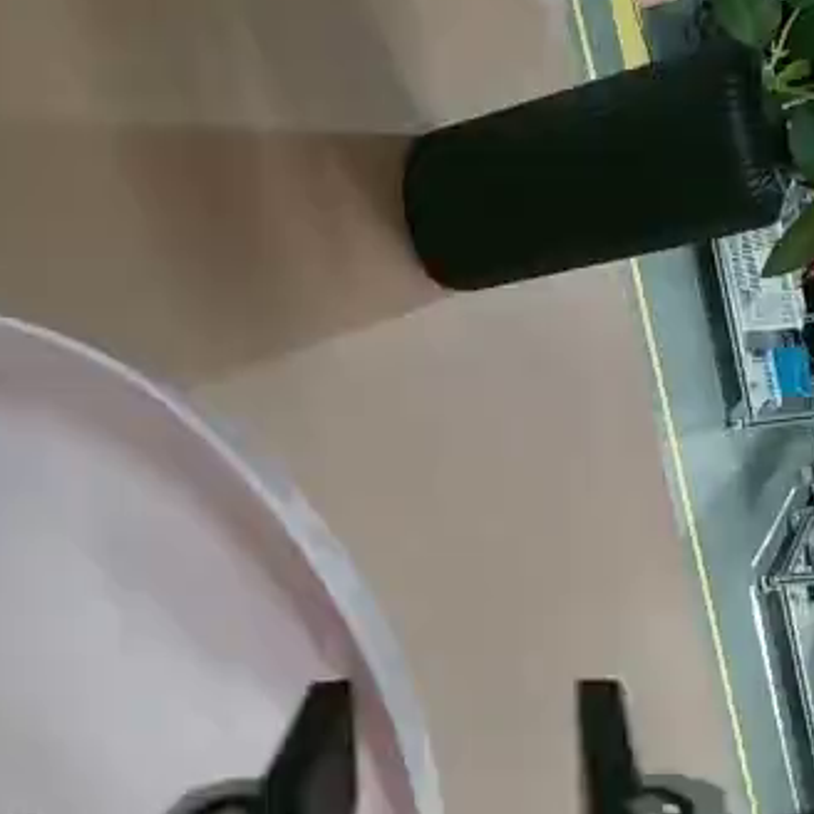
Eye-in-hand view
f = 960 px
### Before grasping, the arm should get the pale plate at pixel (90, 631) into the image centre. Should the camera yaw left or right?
left

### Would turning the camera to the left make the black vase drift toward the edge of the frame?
yes

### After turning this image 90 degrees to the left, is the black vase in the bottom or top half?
top

